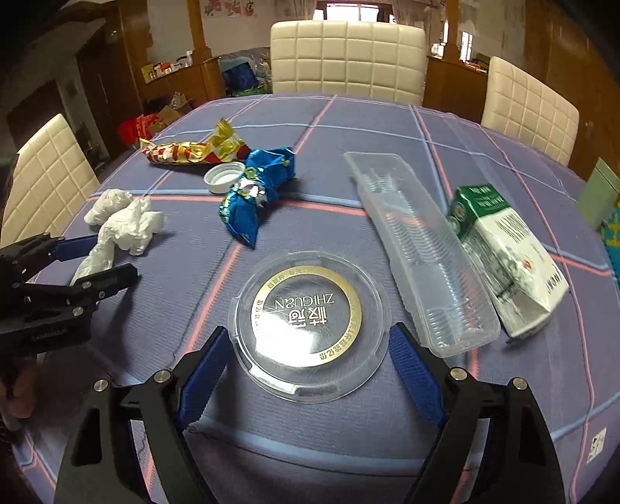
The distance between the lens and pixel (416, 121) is 31.0 centimetres.
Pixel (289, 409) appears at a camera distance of 9.9 centimetres.
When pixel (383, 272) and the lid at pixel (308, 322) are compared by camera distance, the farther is pixel (383, 272).
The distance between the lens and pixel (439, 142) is 26.3 centimetres.
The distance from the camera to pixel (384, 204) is 18.0 centimetres.
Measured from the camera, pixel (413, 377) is 8.5 centimetres away.
